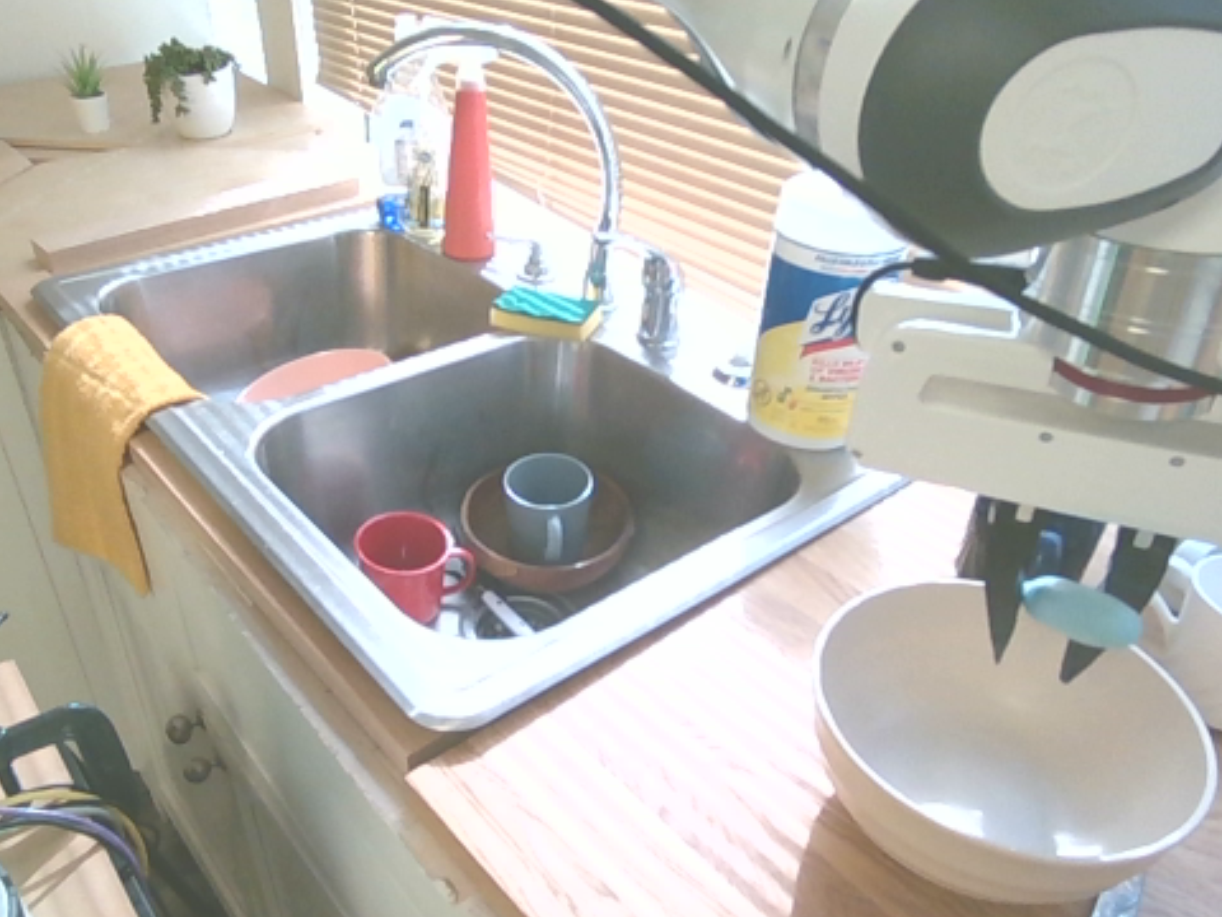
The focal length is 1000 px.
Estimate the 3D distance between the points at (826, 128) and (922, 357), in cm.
13.2
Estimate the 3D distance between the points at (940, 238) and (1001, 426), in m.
0.14
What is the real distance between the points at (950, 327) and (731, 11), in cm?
14.3
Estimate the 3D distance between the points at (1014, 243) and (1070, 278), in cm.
7.3
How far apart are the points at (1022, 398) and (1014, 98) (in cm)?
16.4
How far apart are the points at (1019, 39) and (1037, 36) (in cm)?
0.4
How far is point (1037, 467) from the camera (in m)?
0.40
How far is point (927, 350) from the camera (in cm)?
39.1
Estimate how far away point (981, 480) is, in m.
0.41
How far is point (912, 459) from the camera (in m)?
0.42
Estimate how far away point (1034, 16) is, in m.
0.24
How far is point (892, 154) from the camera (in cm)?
26.9
